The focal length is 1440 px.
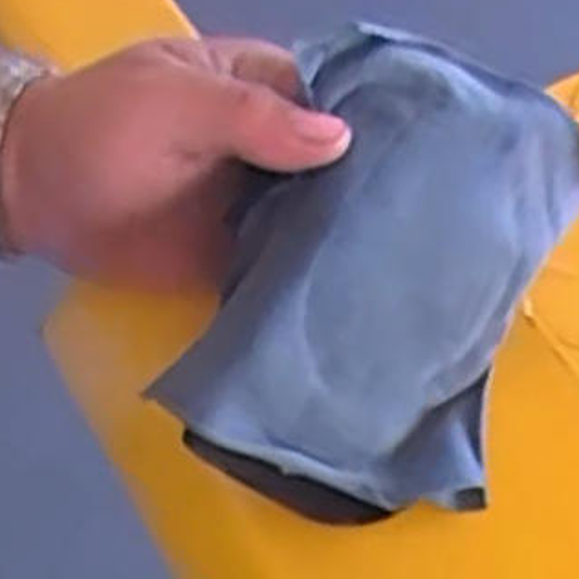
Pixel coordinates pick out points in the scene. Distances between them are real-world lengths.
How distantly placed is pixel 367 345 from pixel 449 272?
3.4cm

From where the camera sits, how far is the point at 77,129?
448 mm

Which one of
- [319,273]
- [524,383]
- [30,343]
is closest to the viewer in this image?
[319,273]

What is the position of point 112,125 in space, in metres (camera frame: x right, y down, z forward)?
(-0.053, -0.049, 0.441)

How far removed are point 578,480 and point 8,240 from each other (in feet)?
0.674

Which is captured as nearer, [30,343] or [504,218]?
[504,218]

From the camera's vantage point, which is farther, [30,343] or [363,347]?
[30,343]

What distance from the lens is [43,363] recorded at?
0.532m

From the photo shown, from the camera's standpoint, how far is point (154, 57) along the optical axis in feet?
1.431

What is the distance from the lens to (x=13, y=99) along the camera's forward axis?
1.534ft

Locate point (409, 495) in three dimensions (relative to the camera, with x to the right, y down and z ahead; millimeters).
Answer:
(37, 63, 435)

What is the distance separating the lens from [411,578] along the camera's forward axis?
443 millimetres

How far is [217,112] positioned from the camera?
427 millimetres

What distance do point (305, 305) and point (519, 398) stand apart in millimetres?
85

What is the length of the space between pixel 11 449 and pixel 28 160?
119 mm

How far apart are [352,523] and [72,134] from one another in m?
0.147

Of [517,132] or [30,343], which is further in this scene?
[30,343]

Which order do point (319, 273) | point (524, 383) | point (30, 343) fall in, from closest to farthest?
point (319, 273), point (524, 383), point (30, 343)

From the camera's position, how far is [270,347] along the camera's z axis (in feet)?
1.351

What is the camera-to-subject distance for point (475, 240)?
0.440 meters

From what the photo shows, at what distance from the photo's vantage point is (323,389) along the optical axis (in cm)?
43.0

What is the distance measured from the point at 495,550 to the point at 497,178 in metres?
0.114

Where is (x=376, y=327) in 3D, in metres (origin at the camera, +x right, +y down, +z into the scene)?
(0.026, 0.011, 0.434)
